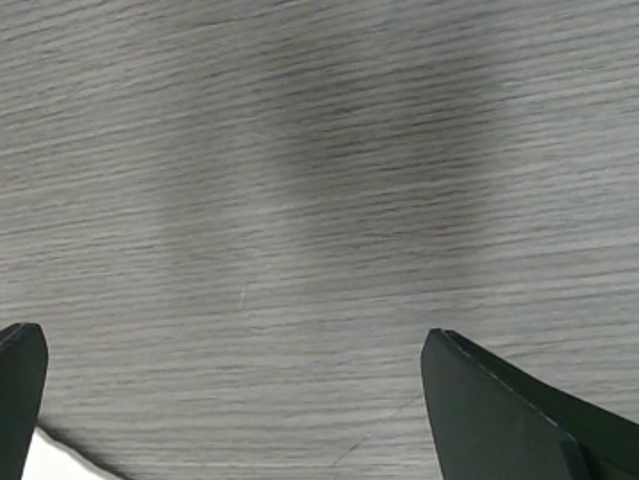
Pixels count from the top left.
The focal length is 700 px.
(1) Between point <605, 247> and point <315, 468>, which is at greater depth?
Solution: point <315, 468>
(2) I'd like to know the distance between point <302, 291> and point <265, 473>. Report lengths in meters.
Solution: 0.067
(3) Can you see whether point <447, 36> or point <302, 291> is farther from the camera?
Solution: point <302, 291>
